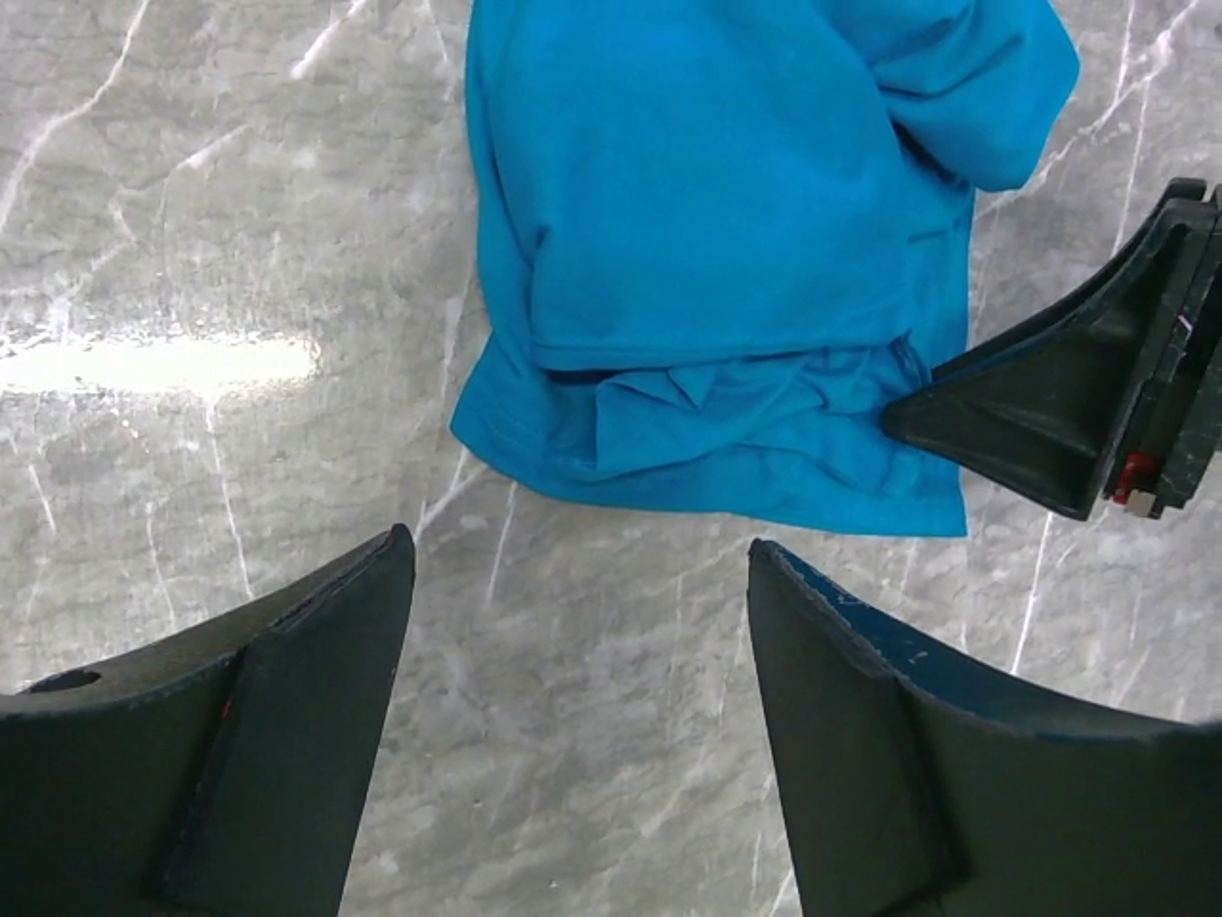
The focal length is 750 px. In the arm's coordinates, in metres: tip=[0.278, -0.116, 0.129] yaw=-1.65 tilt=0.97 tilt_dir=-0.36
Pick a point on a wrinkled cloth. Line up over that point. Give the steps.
Wrinkled cloth: pixel (728, 186)
Spot straight below the gripper: (463, 524)
Offset right in the picture ≈ 0.074 m
Offset up in the picture ≈ 0.111 m
Picture right, in the arm's axes = (cos(yaw), sin(yaw)) = (cos(-1.65), sin(-1.65)) = (-0.079, -0.997)
Picture up, in the arm's axes = (-sin(yaw), cos(yaw)) = (0.997, -0.079)
Move = offset right · picture right + offset up · picture up = 0.074 · (-0.079, -0.997) + 0.111 · (0.997, -0.079) = (0.105, -0.083) m
Target = tip + move = (0.278, -0.116) + (0.105, -0.083) = (0.383, -0.199) m
Length of the move = √(0.105² + (-0.083)²) = 0.134 m
Lined up before the move (within 0.02 m)? 0.134 ≥ 0.02, so no
